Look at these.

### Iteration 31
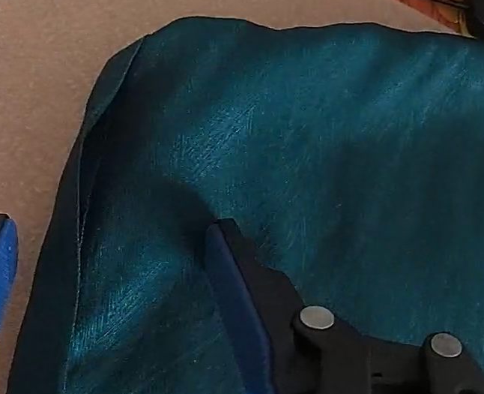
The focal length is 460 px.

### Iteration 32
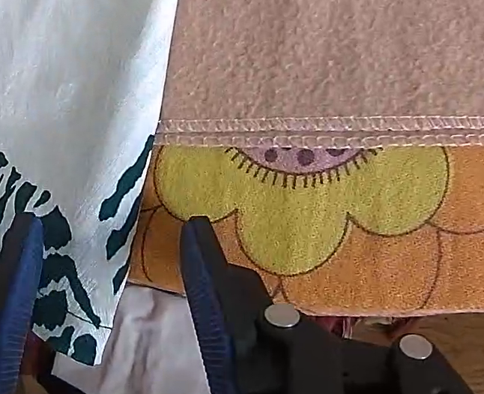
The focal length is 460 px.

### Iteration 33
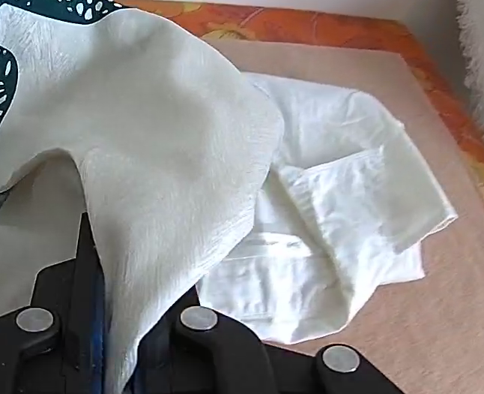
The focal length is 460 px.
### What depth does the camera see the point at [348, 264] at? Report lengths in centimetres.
Approx. 29.9 cm.

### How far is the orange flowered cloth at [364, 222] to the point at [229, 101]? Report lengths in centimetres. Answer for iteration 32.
Approx. 5.5 cm.

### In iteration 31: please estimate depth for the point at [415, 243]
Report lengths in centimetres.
Approx. 13.8 cm.

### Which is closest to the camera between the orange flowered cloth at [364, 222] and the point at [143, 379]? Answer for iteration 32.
The orange flowered cloth at [364, 222].

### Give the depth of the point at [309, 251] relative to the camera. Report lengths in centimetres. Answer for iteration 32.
Approx. 12.9 cm.

